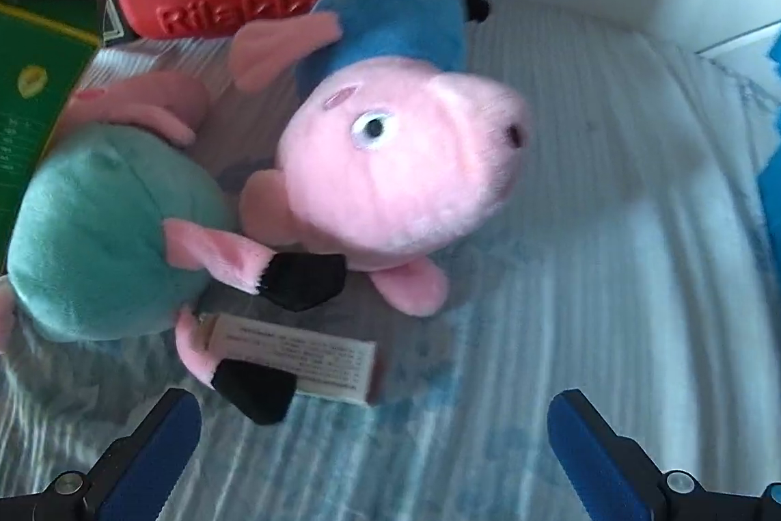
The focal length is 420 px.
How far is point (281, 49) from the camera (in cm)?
16.4
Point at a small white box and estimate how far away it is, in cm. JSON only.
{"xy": [294, 357], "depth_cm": 16.2}
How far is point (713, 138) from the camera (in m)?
0.262
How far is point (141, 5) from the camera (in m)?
0.235
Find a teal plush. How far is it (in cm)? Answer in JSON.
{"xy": [110, 240], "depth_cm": 12.2}
